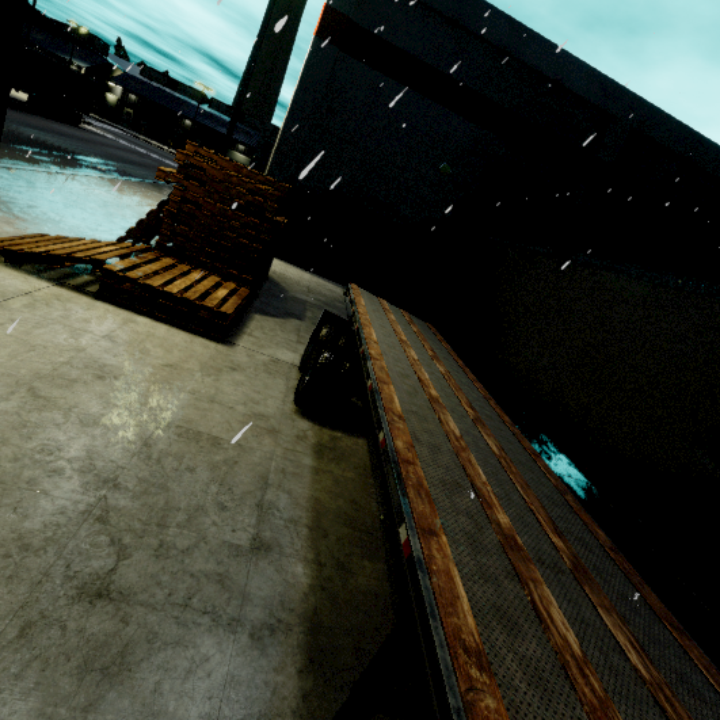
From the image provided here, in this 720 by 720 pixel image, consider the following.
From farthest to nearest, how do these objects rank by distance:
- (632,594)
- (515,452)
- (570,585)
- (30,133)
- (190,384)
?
(30,133), (190,384), (515,452), (632,594), (570,585)

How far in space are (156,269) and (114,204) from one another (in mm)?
7928

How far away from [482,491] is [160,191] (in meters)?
21.4

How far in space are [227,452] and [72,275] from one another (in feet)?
15.6

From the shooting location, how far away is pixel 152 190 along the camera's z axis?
1934 cm

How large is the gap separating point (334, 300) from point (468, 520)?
11716mm

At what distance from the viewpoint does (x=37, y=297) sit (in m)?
6.13

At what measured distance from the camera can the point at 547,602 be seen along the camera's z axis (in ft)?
7.56

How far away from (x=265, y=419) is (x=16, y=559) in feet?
9.64

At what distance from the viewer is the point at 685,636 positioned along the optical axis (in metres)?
2.72

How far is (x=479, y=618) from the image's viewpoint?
1.96 metres

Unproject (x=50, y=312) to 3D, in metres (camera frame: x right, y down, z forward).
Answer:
(-4.08, -0.64, 5.91)

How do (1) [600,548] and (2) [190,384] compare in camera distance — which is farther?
(2) [190,384]

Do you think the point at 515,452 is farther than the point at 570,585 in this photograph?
Yes

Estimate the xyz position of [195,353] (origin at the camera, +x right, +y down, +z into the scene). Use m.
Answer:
(-2.42, -0.11, 6.55)

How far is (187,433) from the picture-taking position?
4747 mm

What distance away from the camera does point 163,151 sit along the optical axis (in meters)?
55.8

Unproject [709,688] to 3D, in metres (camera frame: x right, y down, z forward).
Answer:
(1.92, 1.80, 2.38)

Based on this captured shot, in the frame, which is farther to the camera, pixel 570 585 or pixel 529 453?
pixel 529 453

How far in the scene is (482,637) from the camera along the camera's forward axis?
73.6 inches

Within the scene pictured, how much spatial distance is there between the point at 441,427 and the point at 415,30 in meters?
16.0

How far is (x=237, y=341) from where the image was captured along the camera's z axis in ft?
24.9

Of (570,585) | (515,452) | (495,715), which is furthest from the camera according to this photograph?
(515,452)
